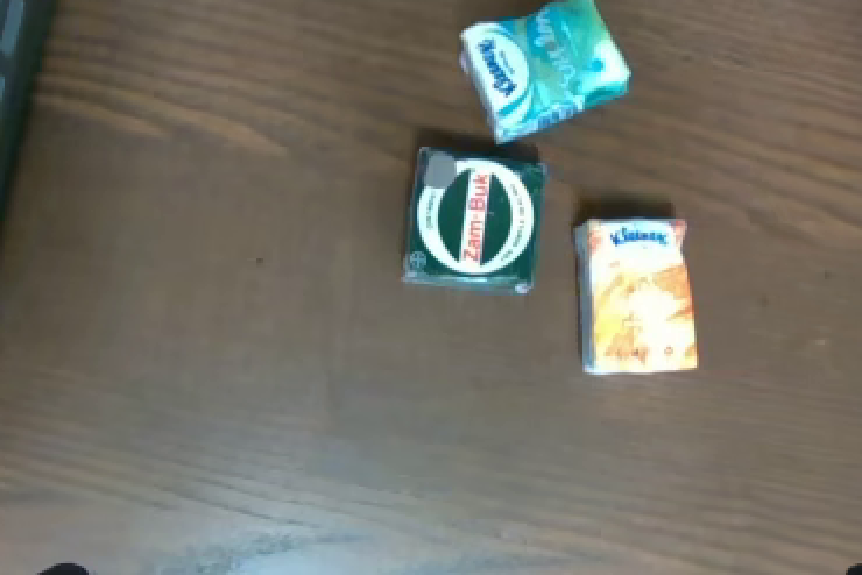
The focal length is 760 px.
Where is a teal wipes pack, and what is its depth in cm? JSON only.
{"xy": [541, 61], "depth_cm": 35.7}
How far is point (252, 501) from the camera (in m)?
0.366
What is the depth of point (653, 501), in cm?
38.4
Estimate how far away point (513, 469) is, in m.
0.379
